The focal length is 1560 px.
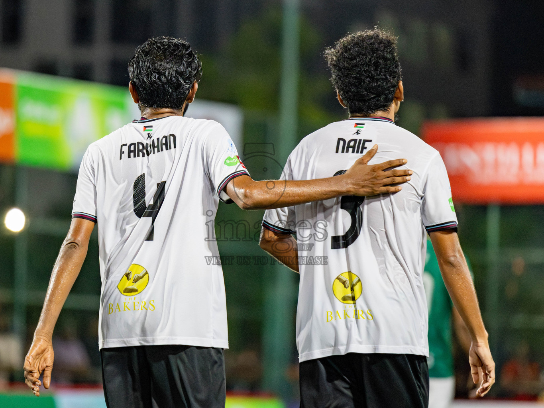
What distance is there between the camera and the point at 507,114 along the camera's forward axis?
4099cm

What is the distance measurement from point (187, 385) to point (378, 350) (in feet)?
2.50

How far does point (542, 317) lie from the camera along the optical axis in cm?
3308

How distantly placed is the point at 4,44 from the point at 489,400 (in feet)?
45.0

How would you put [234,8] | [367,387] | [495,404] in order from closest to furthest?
[367,387] < [495,404] < [234,8]

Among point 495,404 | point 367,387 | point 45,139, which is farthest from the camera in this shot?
point 45,139

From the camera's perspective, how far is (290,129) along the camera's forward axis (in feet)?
94.0

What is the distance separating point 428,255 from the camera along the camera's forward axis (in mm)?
10840

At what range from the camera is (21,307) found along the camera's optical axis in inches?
1004

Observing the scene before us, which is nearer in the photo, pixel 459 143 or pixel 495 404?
pixel 495 404

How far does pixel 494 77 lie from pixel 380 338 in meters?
36.3

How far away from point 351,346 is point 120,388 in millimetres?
950

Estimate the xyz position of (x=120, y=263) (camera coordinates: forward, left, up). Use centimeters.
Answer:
(647, 63, -25)

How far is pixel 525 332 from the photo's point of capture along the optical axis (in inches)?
1267

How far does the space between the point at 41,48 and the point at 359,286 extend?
81.9 feet

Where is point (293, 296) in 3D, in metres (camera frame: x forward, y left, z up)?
(29.03, -0.39, -1.72)

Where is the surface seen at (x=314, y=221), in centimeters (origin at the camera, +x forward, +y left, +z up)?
(655, -18, -7)

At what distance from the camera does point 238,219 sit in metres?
32.8

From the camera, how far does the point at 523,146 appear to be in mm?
28689

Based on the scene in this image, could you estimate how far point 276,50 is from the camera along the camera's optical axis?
3306 centimetres

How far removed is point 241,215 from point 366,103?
86.6 ft

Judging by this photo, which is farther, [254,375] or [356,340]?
[254,375]

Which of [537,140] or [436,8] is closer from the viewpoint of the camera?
[537,140]
